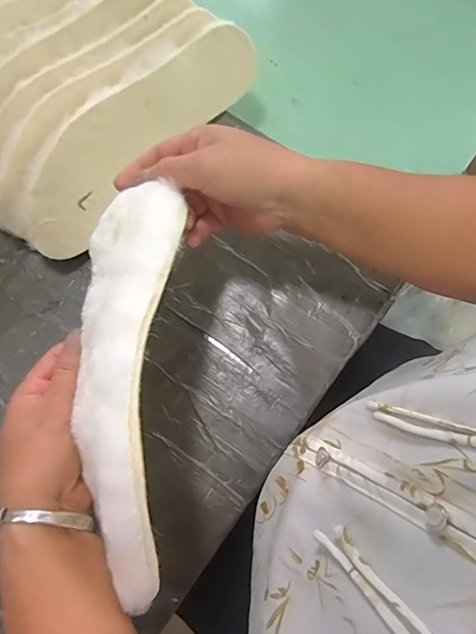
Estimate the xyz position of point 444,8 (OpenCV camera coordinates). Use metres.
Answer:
(0.262, -0.392, 0.571)

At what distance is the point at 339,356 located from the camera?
1.368 feet

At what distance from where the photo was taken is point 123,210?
31.2 centimetres

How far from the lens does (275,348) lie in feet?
1.38

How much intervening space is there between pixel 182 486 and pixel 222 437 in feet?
0.18

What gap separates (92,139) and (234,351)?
0.23 meters

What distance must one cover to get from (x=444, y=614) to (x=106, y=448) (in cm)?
17.8

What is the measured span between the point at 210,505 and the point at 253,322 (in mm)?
167

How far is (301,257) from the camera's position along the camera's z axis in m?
0.43

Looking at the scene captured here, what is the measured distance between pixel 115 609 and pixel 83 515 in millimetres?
57

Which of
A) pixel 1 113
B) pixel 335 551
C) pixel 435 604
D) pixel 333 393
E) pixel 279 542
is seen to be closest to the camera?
pixel 435 604

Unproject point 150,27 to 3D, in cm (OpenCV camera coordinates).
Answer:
(-8.3, -27.3, 42.5)

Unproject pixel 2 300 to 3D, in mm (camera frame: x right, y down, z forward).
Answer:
(-232, -16, 442)

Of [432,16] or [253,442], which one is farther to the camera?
[432,16]

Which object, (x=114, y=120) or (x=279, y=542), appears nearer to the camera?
(x=279, y=542)

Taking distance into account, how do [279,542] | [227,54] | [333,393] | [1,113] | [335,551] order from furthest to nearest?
[333,393] → [227,54] → [1,113] → [279,542] → [335,551]

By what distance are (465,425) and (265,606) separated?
164mm

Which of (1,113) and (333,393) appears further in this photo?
(333,393)

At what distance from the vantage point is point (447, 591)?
202mm

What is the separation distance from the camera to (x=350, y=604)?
0.22m

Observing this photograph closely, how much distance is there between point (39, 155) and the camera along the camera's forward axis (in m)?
0.39

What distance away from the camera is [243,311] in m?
0.43

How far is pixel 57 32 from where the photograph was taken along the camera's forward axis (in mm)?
404
